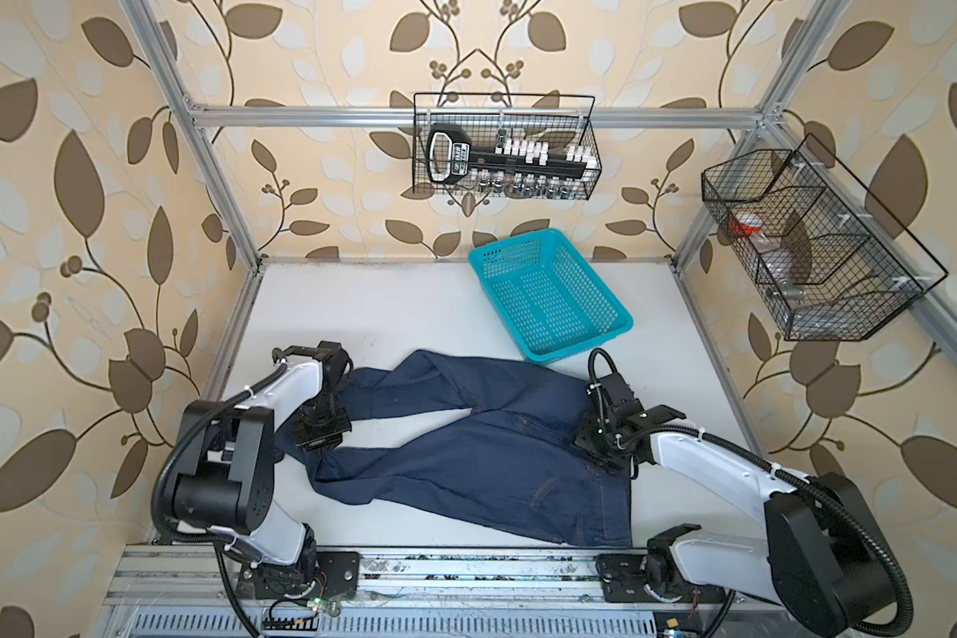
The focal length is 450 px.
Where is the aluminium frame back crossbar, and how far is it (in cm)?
(200, 119), 93.1 cm
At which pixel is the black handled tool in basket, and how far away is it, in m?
(448, 147), 0.842 m
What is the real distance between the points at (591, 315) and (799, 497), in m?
0.64
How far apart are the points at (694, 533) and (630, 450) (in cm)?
15.5
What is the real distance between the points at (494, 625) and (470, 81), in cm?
97.5
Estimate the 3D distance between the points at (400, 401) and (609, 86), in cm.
77.4
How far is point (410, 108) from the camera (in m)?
0.91
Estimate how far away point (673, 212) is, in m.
1.14
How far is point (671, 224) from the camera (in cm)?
116.8
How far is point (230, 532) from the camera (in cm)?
47.1
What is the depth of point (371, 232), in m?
1.20
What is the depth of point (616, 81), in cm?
89.3
